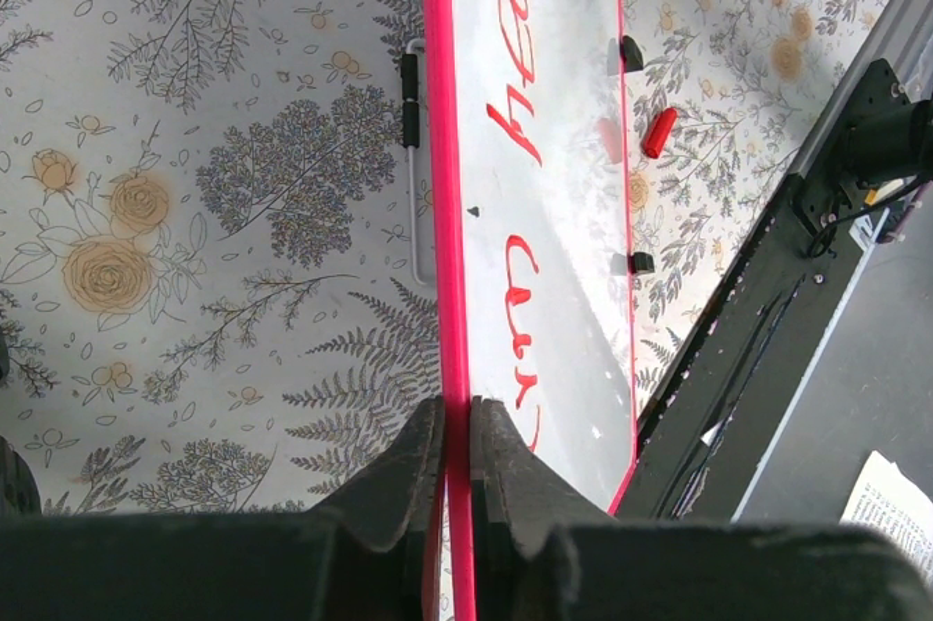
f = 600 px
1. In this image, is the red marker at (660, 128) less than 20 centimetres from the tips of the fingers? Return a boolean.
false
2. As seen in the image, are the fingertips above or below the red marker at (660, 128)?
below
